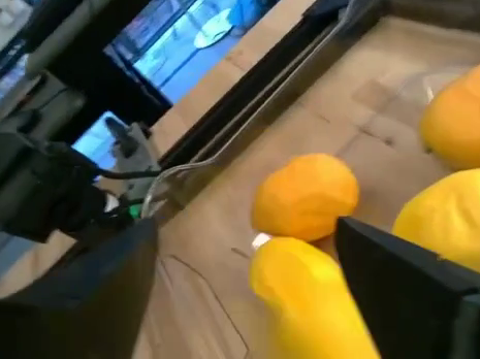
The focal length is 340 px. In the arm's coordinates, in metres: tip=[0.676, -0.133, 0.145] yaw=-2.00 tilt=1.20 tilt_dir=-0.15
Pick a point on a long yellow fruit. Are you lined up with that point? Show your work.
Long yellow fruit: pixel (308, 296)
Spot straight below the gripper: (350, 314)
Offset right in the image ≈ -0.018 m
Offset up in the image ≈ 0.013 m
Image right, in the arm's axes = (cos(yaw), sin(yaw)) = (cos(-2.00), sin(-2.00)) = (-0.416, -0.909)
Image up, in the arm's axes = (-sin(yaw), cos(yaw)) = (0.909, -0.416)
Move = offset right × image right + offset up × image up = -0.018 × (-0.416, -0.909) + 0.013 × (0.909, -0.416) = (0.019, 0.011) m
Goal = tip + move = (0.676, -0.133) + (0.019, 0.011) = (0.695, -0.122) m
Length of the move = √(0.019² + 0.011²) = 0.022 m
Lined up (within 0.02 m)? 0.022 ≥ 0.02, so no
